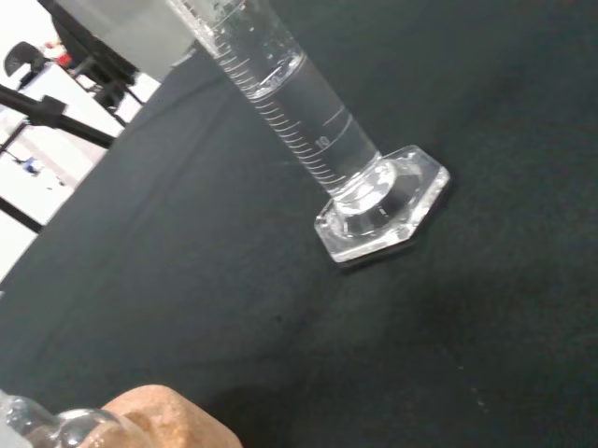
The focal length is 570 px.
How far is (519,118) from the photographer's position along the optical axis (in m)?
0.224

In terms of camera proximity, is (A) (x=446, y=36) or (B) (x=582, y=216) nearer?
(B) (x=582, y=216)

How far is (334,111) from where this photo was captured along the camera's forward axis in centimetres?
21.0

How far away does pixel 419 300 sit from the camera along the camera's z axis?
0.626 ft

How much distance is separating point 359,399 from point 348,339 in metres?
0.026

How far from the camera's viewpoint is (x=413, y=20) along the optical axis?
0.361 metres

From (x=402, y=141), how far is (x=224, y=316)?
116 mm

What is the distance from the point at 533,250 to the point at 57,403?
25.9 cm

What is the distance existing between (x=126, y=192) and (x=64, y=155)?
88.25 inches

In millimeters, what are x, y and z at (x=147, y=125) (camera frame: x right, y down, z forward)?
(-176, -114, 654)

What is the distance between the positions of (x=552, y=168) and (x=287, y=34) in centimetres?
10.4

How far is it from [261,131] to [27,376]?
221 millimetres

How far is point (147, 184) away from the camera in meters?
0.492

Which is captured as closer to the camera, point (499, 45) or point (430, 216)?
point (430, 216)

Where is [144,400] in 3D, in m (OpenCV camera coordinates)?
(-0.053, 0.060, 0.195)

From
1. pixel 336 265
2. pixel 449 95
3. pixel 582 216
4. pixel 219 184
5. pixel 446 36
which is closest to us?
pixel 582 216

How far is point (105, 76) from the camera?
343.0cm

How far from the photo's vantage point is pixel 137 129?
0.668 meters

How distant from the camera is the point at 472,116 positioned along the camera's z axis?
246 millimetres

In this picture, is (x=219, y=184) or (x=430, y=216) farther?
(x=219, y=184)

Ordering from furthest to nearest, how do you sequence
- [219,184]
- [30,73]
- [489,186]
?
[30,73] → [219,184] → [489,186]

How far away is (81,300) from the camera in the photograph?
0.397 metres

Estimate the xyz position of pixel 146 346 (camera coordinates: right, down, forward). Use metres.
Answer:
(-0.079, 0.062, 0.291)
